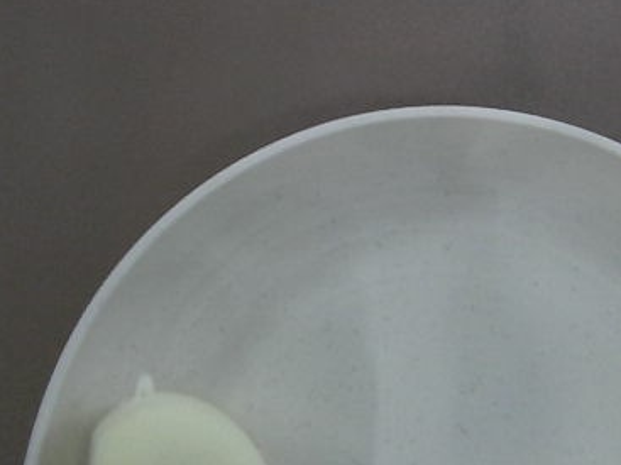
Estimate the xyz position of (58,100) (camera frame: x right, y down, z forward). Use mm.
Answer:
(-73, -38, 226)

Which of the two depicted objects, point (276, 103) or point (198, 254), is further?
point (276, 103)

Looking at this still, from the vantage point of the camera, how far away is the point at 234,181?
0.190 m

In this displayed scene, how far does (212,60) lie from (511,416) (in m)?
0.127

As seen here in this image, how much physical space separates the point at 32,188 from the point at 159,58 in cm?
5.1

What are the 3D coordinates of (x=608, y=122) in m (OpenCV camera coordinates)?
(0.084, -0.031, 0.216)

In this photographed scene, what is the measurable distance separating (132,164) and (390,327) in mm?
85

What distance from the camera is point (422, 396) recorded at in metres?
0.205

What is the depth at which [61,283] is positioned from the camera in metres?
0.220

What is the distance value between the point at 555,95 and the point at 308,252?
0.084 m

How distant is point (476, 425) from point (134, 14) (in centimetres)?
14.9

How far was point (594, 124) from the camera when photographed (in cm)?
21.6

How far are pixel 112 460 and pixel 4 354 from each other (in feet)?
0.162

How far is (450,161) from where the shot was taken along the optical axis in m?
0.197

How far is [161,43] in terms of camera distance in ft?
0.739

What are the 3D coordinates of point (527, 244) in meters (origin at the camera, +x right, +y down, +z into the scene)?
(0.057, 0.003, 0.204)

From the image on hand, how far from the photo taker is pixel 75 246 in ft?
0.726

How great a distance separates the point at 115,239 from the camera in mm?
221

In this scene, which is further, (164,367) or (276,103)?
(276,103)

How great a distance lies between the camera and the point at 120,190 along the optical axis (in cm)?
22.2

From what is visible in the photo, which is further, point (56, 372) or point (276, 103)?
point (276, 103)
